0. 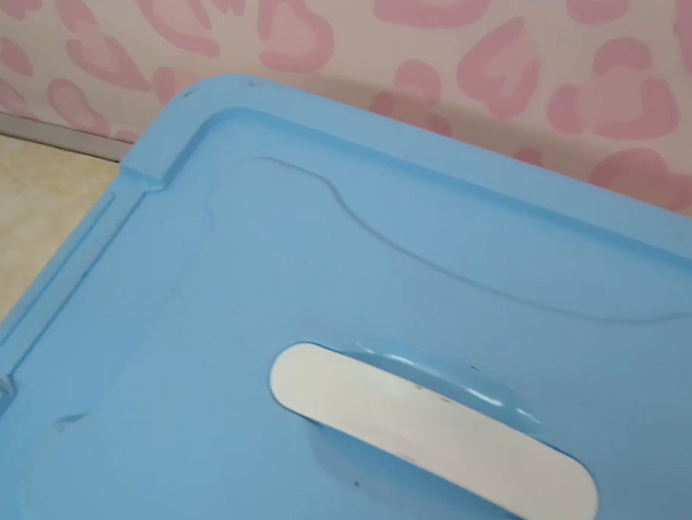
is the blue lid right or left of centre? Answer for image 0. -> Left
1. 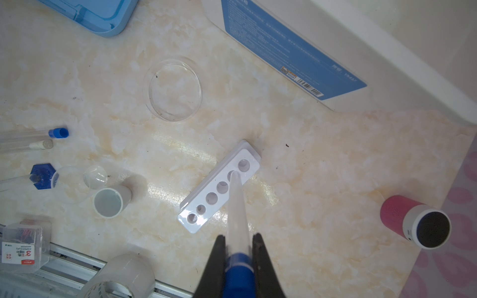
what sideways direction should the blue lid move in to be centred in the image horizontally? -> Right
